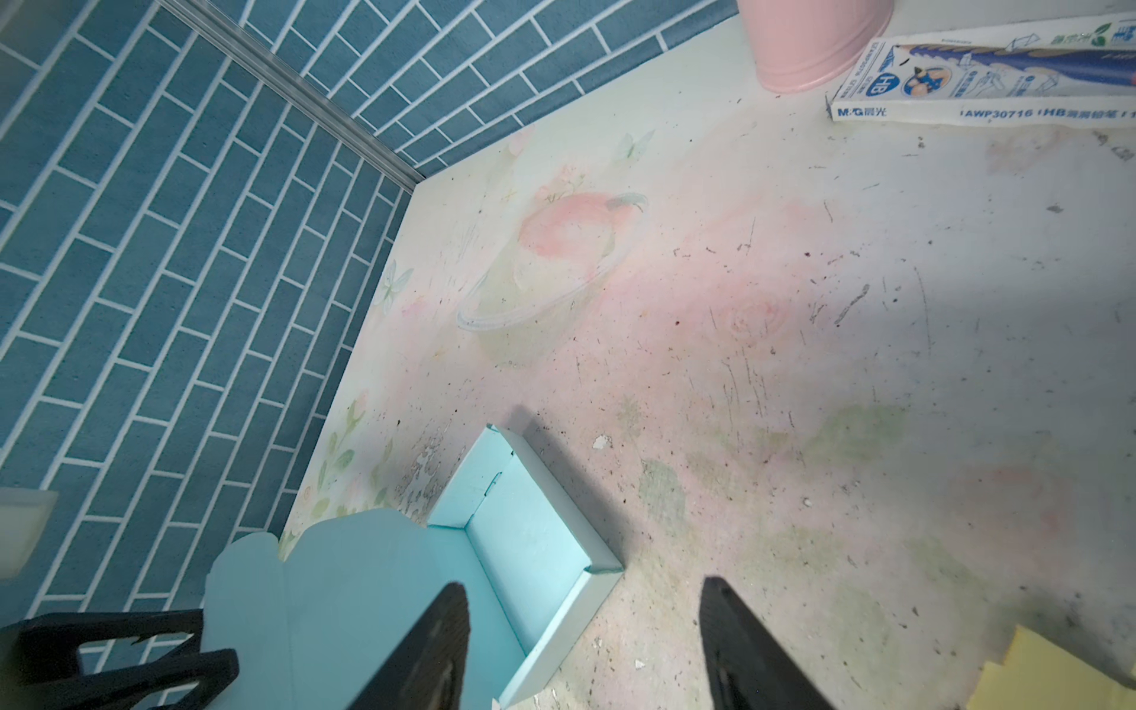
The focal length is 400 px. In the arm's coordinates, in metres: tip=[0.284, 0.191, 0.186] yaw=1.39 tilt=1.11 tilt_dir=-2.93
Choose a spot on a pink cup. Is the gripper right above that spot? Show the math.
Pink cup: pixel (810, 38)
Spot straight below the gripper: (771, 602)
Error right in the image ≈ 0.113 m
Error up in the image ≈ 0.323 m
Image right, in the arm's axes = (cos(yaw), sin(yaw)) = (cos(1.39), sin(1.39)) = (0.180, 0.984)
Image up, in the arm's axes = (-sin(yaw), cos(yaw)) = (-0.984, 0.180)
Move = error right · image right + error up · image up = 0.113 · (0.180, 0.984) + 0.323 · (-0.984, 0.180) = (-0.297, 0.169) m
Goal = tip + move = (0.284, 0.191) + (-0.297, 0.169) = (-0.013, 0.360) m
Distance to move = √((-0.297)² + 0.169²) = 0.342 m
Lined up (within 0.02 m)? 0.342 ≥ 0.02, so no
